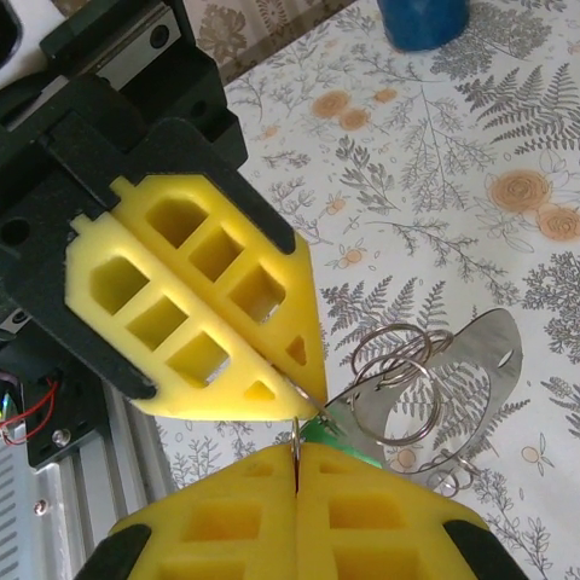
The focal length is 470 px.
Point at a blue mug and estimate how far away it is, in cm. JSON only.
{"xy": [419, 24], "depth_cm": 44.0}
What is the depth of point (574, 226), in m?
0.31
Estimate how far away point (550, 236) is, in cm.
31.7
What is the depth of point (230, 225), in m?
0.10
